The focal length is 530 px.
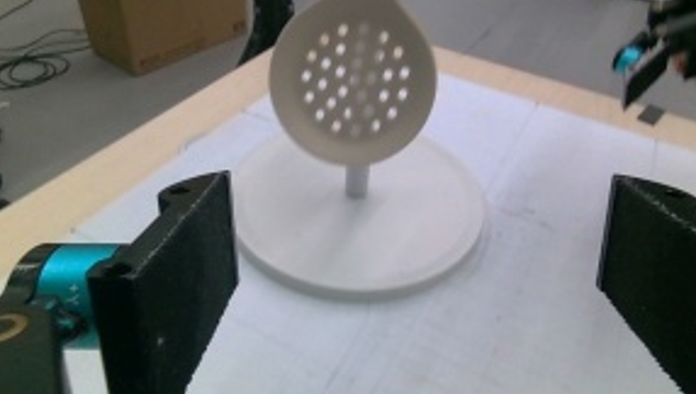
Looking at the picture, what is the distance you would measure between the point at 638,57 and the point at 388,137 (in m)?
0.152

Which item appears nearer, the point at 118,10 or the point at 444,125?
the point at 444,125

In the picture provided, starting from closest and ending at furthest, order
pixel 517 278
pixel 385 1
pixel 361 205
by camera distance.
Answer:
pixel 385 1
pixel 517 278
pixel 361 205

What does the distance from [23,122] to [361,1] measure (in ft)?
5.287

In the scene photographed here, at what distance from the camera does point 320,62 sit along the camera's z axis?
316 millimetres

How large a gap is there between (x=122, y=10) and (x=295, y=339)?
163.3 centimetres

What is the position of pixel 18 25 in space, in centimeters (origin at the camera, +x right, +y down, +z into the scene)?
(-128.8, -67.2, 208.1)

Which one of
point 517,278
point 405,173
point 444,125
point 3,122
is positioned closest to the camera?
point 517,278

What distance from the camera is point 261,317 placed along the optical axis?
0.352 meters

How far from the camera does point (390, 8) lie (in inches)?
11.87

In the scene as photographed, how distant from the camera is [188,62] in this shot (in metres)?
1.912

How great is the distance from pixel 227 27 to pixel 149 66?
0.350 m

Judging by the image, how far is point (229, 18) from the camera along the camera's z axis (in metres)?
2.013

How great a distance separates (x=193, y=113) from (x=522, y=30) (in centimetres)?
203.6

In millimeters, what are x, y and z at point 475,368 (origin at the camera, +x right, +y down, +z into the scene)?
(80, 107, 329)

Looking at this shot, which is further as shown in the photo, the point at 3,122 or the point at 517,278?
the point at 3,122

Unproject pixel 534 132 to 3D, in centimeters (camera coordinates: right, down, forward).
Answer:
(19.1, -6.6, 53.3)

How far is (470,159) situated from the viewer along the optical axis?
0.494 metres

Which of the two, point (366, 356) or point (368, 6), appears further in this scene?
point (366, 356)

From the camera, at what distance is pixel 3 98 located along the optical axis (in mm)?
1679

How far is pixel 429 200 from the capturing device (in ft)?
1.418

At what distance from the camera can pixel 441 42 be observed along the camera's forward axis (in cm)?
211.9

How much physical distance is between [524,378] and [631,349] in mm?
81
